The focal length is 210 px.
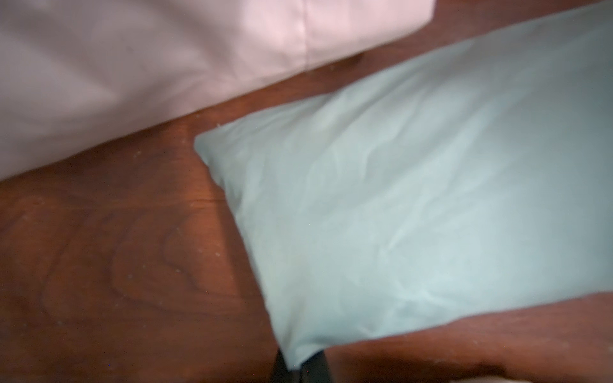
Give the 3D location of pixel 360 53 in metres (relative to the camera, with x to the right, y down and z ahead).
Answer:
(0.018, -0.042, 0.067)

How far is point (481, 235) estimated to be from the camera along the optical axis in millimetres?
66

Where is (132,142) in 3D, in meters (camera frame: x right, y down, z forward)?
(-0.065, -0.020, 0.082)

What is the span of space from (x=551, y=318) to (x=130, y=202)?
0.184 meters

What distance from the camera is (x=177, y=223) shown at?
0.091 meters

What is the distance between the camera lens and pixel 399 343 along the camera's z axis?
98 millimetres

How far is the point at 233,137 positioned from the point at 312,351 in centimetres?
7.3

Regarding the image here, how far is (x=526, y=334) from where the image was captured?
0.095 metres

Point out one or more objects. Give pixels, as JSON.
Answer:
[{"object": "flat pink sleeve", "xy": [149, 66]}]

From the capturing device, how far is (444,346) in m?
0.098

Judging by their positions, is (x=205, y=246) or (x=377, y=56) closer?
(x=377, y=56)

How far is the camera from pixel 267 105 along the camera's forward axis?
7.3cm

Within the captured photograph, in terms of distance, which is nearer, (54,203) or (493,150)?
(493,150)

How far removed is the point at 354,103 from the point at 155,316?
0.127 m

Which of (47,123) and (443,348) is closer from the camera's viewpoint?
(47,123)

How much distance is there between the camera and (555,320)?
0.300 ft

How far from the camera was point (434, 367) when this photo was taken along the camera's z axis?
0.335 ft

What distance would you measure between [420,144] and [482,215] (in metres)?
0.027
